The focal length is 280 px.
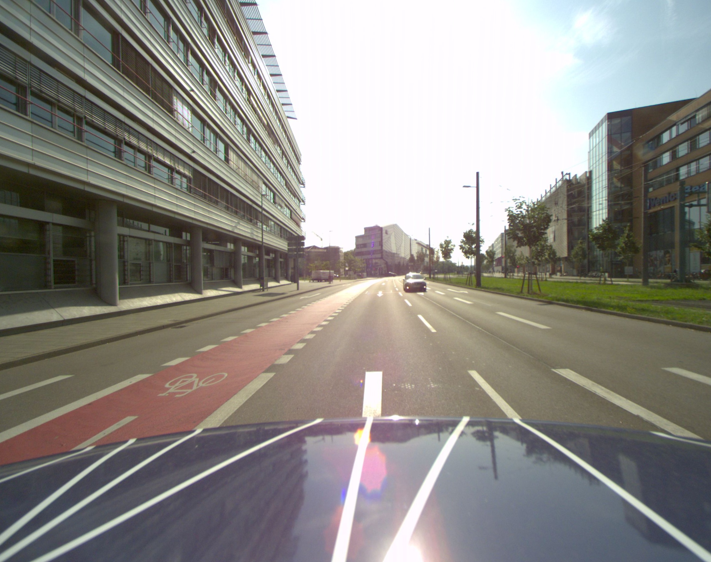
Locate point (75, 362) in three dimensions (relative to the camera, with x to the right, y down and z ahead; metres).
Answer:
(-5.95, 1.73, 6.47)

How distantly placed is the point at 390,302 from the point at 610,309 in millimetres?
9481

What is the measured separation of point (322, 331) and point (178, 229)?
12691mm

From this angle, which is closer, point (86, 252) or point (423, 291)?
point (86, 252)

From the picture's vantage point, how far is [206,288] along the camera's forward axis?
18567 millimetres

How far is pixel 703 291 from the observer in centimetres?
1671

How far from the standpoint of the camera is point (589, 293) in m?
18.4

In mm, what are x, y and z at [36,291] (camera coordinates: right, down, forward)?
(-9922, 307, 9490)

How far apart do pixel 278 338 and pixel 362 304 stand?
795cm

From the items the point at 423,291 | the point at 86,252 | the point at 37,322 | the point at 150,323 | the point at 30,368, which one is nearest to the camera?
the point at 30,368

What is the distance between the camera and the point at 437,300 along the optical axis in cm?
1545

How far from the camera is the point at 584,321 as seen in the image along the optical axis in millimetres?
8335

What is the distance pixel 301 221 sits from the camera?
48129mm

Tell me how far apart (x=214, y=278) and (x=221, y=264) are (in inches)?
58.8

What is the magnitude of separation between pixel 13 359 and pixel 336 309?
9.64 m

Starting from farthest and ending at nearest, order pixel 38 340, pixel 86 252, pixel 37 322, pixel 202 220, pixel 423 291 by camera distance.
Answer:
pixel 423 291 > pixel 202 220 > pixel 86 252 > pixel 37 322 > pixel 38 340

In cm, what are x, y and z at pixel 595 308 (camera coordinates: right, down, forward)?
(897, 102, 1011)

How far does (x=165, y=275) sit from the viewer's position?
15.5 meters

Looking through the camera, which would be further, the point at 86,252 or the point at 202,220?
the point at 202,220

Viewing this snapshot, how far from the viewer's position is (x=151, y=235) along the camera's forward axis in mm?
14018

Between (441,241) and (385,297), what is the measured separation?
22.1 metres

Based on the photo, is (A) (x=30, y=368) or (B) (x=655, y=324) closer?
(A) (x=30, y=368)

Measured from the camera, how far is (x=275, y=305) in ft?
56.2
